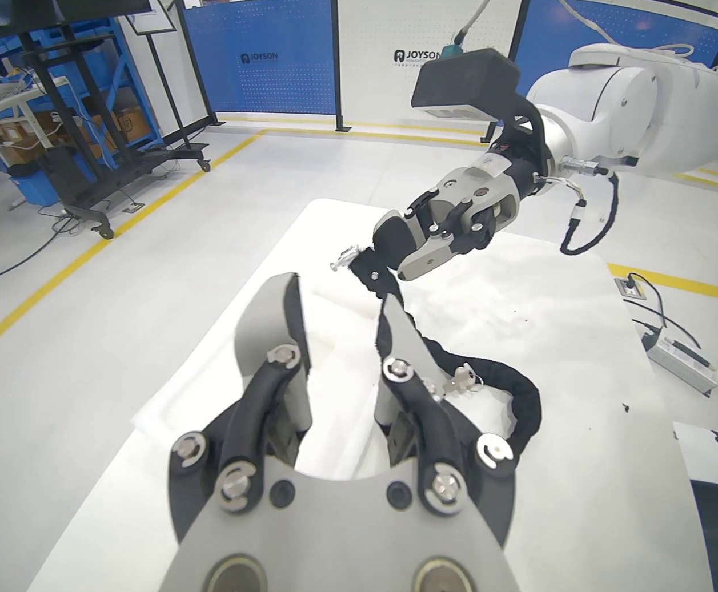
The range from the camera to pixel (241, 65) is 2.60 m.
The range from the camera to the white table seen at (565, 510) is 0.24 m.
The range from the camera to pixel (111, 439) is 0.77 m.
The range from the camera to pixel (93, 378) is 0.90 m.
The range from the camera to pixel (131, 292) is 1.22 m.
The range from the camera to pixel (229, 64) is 2.62 m.
